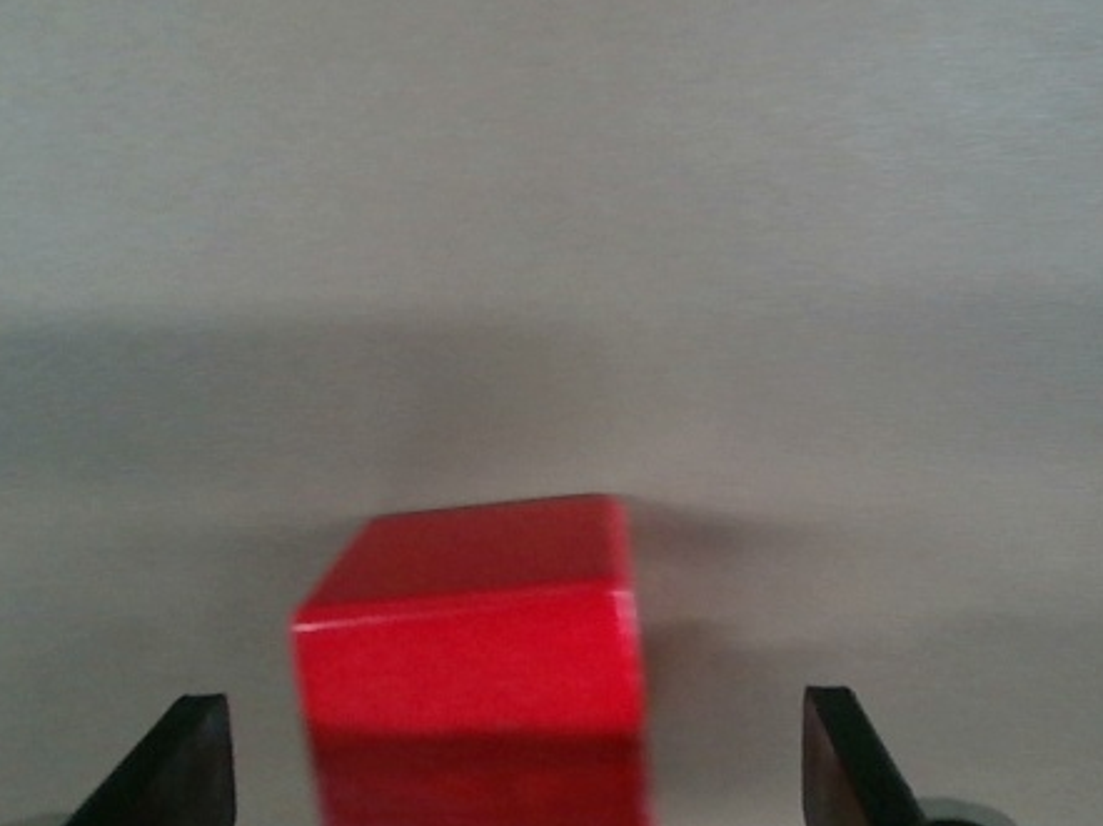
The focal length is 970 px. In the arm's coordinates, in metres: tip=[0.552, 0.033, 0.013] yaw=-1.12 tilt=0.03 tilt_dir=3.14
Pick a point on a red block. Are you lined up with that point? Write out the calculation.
Red block: pixel (480, 699)
Spot straight below the gripper: (523, 710)
Error right in the picture ≈ -0.004 m
Error up in the picture ≈ 0.012 m
Picture right, in the arm's axes = (cos(yaw), sin(yaw)) = (cos(-1.12), sin(-1.12)) = (0.436, -0.900)
Picture up, in the arm's axes = (-sin(yaw), cos(yaw)) = (0.900, 0.436)
Move = error right · picture right + error up · picture up = -0.004 · (0.436, -0.900) + 0.012 · (0.900, 0.436) = (0.009, 0.009) m
Target = tip + move = (0.552, 0.033) + (0.009, 0.009) = (0.561, 0.042) m
Distance to move = √(0.009² + 0.009²) = 0.013 m
Lined up (within 0.02 m)? 0.013 < 0.02, so yes
